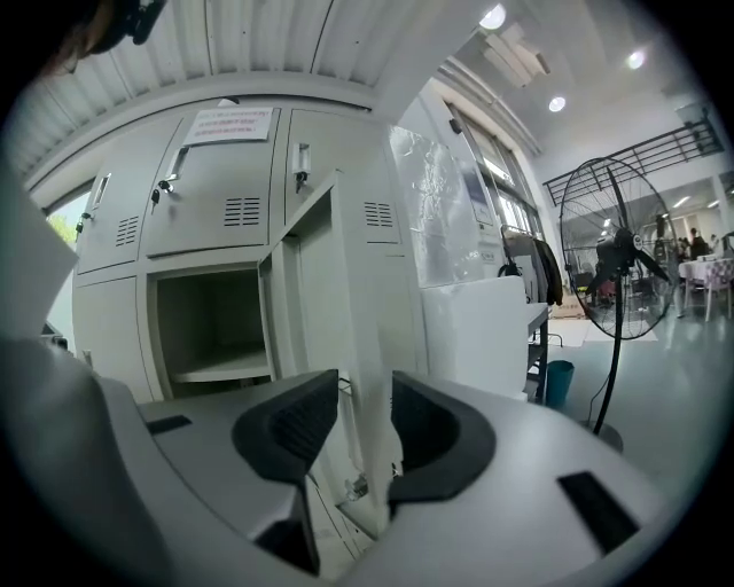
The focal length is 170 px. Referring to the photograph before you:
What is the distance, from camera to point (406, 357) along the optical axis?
37.9cm

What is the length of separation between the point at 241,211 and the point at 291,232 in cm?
22.4

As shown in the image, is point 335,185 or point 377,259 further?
point 377,259

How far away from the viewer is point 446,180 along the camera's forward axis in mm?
647

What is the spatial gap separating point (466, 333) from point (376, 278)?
0.880 ft

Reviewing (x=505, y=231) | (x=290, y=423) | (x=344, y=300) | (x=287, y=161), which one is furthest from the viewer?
(x=505, y=231)

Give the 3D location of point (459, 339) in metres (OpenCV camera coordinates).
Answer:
(0.227, 0.124, 0.385)

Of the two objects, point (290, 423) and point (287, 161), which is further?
point (287, 161)

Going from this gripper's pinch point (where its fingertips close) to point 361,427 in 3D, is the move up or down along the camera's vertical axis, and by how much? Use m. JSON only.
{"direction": "down", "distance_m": 0.042}

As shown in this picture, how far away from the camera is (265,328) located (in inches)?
10.85

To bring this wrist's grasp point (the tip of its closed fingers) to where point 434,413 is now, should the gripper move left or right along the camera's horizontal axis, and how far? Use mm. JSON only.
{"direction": "right", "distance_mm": 34}

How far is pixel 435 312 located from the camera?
0.407 meters

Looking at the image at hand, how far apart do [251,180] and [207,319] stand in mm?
526

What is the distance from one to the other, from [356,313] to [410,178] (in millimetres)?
620

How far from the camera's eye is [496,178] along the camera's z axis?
7.309 ft

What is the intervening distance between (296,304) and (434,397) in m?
0.147

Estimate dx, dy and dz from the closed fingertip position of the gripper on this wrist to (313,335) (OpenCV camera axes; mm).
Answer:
(-42, -10, 48)

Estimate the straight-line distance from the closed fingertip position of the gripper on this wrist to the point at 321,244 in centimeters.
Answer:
10.2

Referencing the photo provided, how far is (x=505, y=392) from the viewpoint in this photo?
0.473 metres

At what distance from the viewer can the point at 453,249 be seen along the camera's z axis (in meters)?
0.618

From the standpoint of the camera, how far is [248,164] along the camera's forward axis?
0.281m

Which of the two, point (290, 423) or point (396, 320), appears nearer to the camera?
point (290, 423)

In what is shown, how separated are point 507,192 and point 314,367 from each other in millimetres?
3916

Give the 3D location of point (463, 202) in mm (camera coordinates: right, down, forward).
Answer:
(451, -404, 692)

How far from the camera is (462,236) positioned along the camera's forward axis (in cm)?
65.5

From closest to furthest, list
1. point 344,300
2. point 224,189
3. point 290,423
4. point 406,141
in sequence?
point 290,423 → point 344,300 → point 224,189 → point 406,141

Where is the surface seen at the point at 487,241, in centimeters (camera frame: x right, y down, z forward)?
(109.0, -43.2, 134.1)
